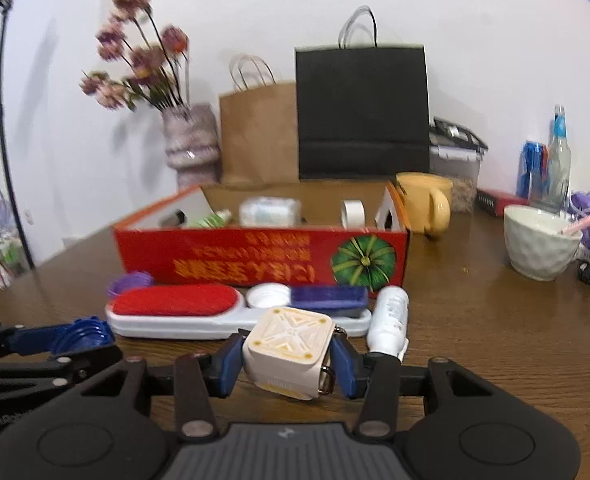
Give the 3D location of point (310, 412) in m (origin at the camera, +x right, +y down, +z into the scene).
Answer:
(0.010, 0.106, 0.165)

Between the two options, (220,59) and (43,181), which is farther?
(43,181)

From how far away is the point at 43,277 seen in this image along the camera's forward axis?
37.7 cm

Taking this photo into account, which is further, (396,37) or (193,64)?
(193,64)

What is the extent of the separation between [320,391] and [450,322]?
6.73 inches

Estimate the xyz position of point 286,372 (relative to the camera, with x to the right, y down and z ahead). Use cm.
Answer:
(-0.4, 5.6, 12.0)

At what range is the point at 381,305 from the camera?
0.225 meters

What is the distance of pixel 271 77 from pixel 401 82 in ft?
1.032

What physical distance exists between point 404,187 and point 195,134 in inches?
18.60

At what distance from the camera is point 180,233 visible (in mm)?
295

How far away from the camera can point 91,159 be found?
900 mm

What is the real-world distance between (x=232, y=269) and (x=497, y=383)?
26.1 centimetres

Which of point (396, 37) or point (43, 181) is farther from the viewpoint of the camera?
point (43, 181)

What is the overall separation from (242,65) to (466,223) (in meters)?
0.612

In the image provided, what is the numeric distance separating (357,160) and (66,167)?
1.143 metres

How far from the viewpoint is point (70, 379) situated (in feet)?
0.332

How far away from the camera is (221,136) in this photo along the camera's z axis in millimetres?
697

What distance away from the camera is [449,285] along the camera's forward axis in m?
0.295

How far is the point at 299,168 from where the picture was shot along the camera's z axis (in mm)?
612

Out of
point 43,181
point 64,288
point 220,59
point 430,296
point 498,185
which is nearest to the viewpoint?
point 430,296

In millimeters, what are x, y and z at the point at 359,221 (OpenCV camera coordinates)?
(92, -28, 425)

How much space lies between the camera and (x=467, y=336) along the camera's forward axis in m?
0.216

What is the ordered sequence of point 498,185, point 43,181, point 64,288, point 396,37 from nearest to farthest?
point 64,288 < point 396,37 < point 498,185 < point 43,181
